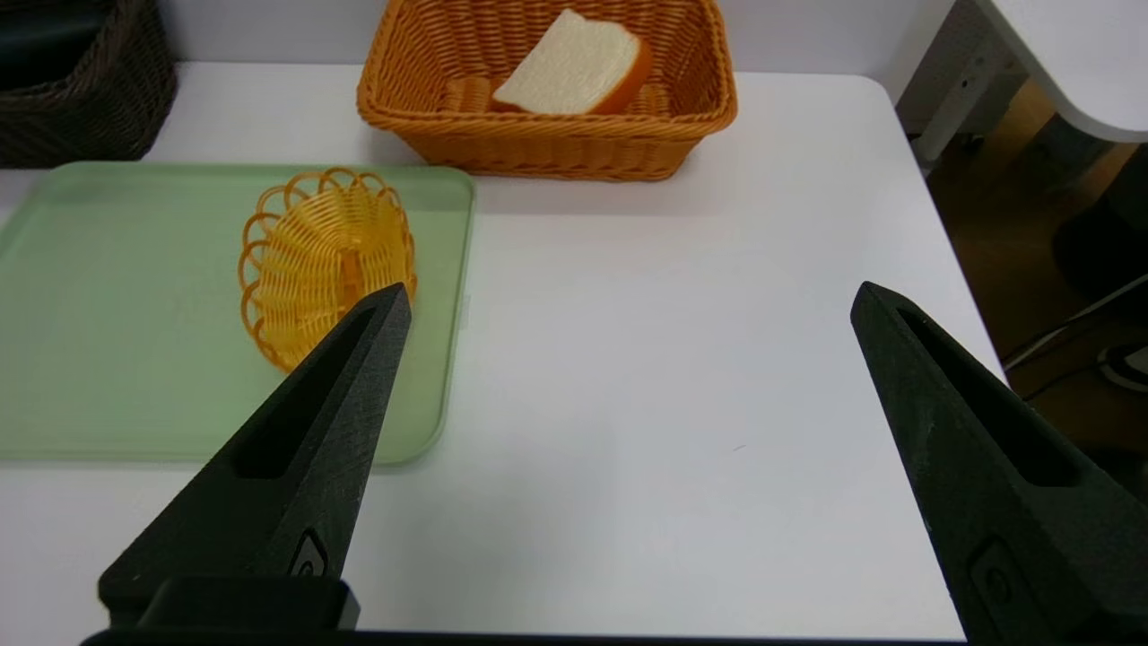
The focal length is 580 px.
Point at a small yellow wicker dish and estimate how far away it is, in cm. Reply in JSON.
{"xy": [328, 243], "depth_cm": 45.6}
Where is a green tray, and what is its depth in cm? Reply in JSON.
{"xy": [137, 375], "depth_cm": 41.1}
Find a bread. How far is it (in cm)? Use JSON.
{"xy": [579, 74], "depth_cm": 47.3}
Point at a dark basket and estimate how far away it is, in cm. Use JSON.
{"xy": [90, 115], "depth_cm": 46.1}
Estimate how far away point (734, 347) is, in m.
0.43
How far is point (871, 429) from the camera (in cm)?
39.7
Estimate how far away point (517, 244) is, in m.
0.48
